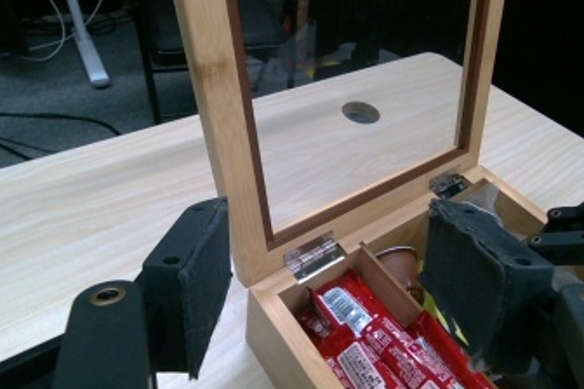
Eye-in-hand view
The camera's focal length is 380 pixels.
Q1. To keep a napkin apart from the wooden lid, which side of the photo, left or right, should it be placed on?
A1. left

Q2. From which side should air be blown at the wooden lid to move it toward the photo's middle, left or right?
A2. right

